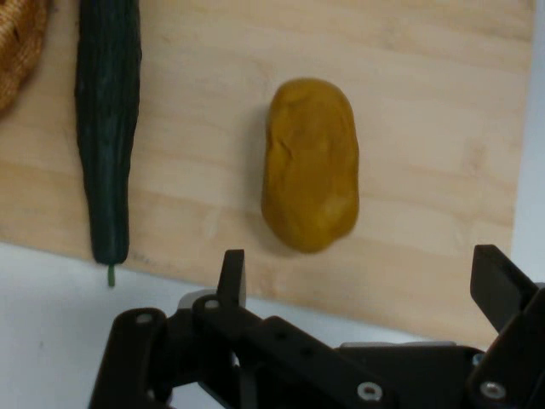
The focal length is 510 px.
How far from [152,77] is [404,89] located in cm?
15.1

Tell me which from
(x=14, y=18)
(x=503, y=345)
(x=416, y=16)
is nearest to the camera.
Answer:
(x=503, y=345)

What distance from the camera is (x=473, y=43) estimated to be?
31.7 centimetres

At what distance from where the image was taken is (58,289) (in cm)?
28.7

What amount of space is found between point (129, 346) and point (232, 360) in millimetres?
26

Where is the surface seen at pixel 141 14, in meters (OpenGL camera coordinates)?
(-0.081, 0.117, -0.322)

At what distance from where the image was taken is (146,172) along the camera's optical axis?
297 mm

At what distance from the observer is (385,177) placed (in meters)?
0.296

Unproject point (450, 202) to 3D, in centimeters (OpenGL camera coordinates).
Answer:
(10.0, 0.1, -29.3)

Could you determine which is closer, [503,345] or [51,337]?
[503,345]

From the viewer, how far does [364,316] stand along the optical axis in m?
0.278

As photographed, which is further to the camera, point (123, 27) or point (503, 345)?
point (123, 27)

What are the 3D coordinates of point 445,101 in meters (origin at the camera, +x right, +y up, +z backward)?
(0.102, 0.061, -0.307)

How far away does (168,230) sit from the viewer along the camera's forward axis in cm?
28.9

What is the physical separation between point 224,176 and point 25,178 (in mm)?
113

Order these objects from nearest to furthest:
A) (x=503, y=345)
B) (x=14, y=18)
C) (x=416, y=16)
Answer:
(x=503, y=345) < (x=14, y=18) < (x=416, y=16)

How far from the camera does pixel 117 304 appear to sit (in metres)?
0.289

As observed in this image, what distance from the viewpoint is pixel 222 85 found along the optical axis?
0.310 m

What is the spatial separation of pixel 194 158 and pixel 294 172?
80 mm

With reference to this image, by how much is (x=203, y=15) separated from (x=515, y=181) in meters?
0.210

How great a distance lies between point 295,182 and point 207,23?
0.454 feet

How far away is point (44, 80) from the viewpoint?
311 mm
